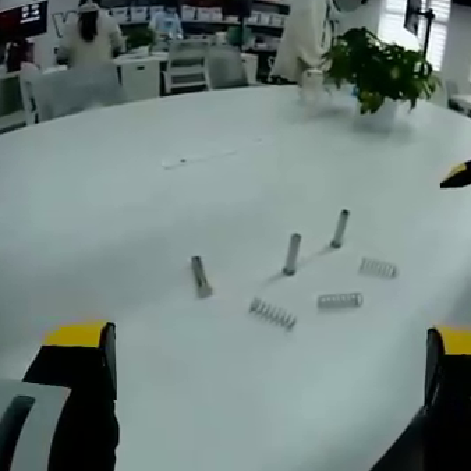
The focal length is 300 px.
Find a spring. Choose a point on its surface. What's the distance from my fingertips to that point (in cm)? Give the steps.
Where the fingertips would meet: at (284, 335), depth ≈ 11.6 cm
Spring: at (266, 311), depth ≈ 30.9 cm
Forward = object depth − fingertip depth = 30.9 − 11.6 = 19.3 cm
Right of the fingertips ≈ -1.4 cm
Down from the fingertips ≈ 6.8 cm
Straight-line distance = √(forward² + right² + down²) = √(19.3² + (-1.4)² + 6.8²) = 20.5 cm
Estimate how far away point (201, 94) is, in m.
1.17
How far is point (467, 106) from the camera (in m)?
2.83
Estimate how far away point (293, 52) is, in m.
1.56
